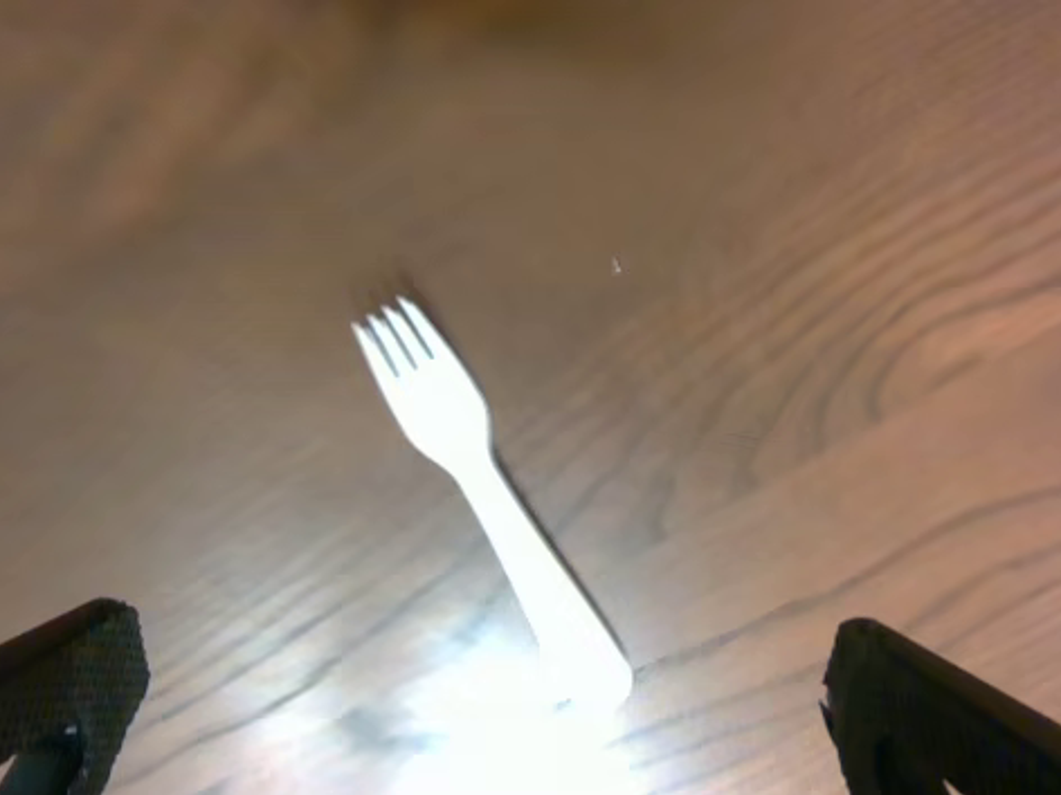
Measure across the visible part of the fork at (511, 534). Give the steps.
Physical size ~ 16.5 cm
Edges: (382, 307), (610, 709)
Size in the image = sqrt((610 - 382)**2 + (709 - 307)**2) = 462 px
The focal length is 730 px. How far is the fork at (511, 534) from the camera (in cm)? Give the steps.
Distance from the camera = focal length * physical size / size in the image = 730 * 16.5 / 462 = 26.1 cm
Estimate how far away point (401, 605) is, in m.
0.251
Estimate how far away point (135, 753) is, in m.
0.253
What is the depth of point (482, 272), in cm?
23.4
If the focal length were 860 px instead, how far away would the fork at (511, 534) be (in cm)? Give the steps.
Distance from the camera = focal length * physical size / size in the image = 860 * 16.5 / 462 = 30.7 cm
